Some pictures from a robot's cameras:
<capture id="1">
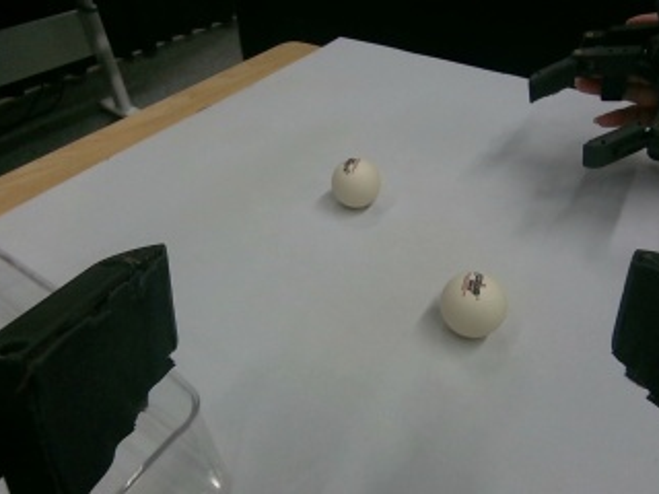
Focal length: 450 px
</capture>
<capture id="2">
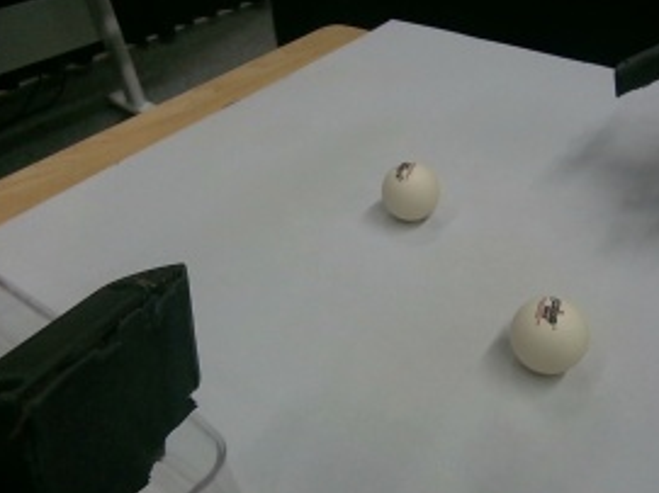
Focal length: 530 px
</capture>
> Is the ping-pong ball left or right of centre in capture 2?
right
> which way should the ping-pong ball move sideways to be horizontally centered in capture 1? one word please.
left
